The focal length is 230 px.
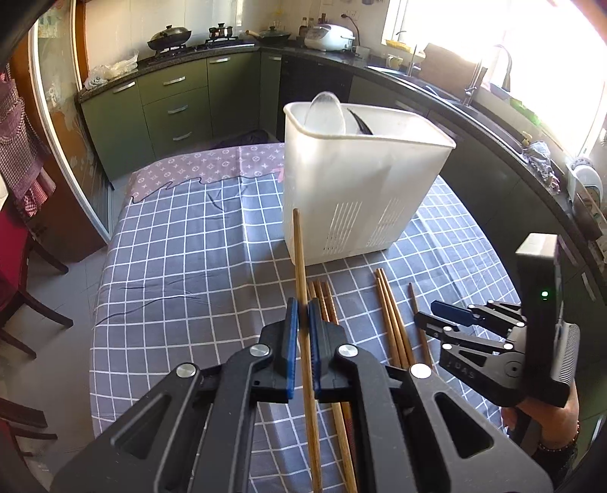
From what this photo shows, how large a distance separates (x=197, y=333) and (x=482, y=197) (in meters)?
0.881

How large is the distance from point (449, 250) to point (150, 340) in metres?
0.395

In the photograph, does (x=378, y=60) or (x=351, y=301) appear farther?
(x=378, y=60)

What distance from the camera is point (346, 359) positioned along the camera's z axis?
75 millimetres

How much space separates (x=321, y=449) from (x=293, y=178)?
0.228 meters

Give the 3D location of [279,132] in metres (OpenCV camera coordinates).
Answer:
(-0.163, -0.843, 1.546)

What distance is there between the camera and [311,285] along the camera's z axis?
240 mm

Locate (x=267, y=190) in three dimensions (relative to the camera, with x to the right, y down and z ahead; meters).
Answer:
(-0.049, -0.083, 0.323)

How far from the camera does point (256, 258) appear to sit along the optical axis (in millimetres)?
255

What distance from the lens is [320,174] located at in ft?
0.488

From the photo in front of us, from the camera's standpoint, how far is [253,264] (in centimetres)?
25.0

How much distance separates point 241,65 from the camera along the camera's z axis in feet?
3.920

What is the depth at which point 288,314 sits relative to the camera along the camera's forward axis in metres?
0.105

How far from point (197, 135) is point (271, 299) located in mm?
1681

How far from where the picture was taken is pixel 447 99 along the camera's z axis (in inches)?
29.93

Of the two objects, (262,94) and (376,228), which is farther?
(262,94)

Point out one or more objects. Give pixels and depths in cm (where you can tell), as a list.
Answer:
- dark utensil (360,121): 17.5 cm
- purple patterned cloth (213,167): 34.9 cm
- white utensil holder (353,197): 17.8 cm
- clear spoon (324,114)
